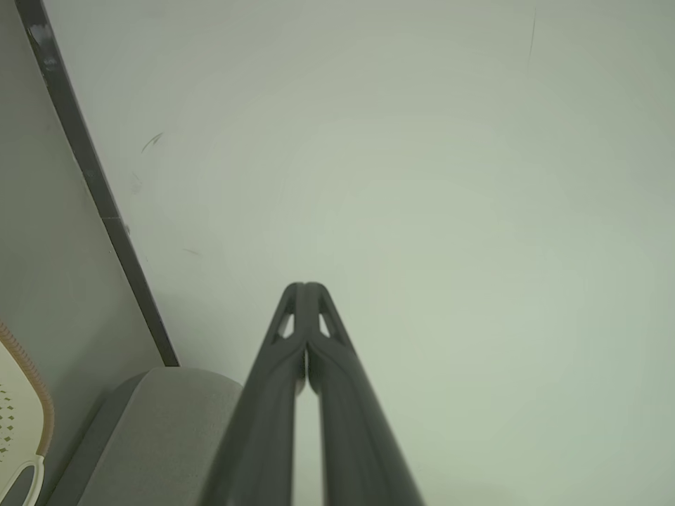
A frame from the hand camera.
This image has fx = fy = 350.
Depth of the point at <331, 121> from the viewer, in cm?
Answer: 67.3
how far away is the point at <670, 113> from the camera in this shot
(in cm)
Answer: 56.5
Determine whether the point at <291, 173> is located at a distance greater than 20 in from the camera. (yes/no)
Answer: yes
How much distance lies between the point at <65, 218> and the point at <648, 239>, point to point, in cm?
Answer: 118.4
